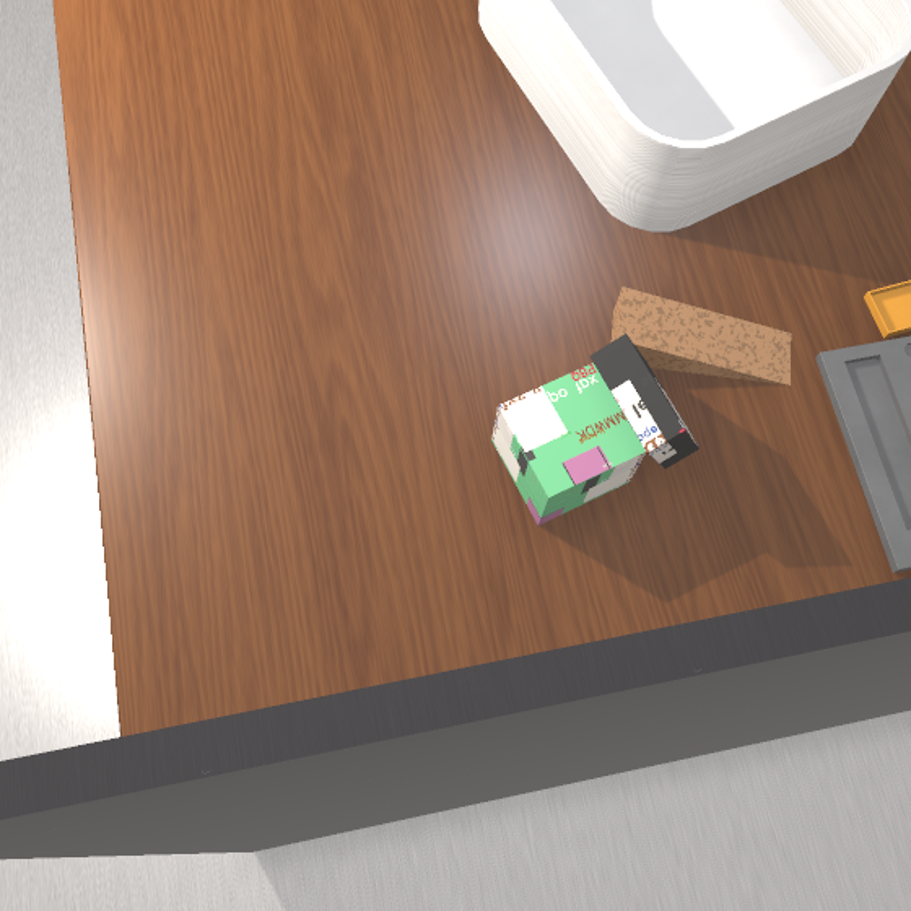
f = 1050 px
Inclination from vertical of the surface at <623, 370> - 66 degrees
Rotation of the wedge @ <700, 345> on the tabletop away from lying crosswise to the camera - 7 degrees
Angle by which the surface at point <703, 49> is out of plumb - 90 degrees
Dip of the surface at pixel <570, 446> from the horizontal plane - 0 degrees
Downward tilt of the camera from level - 69 degrees
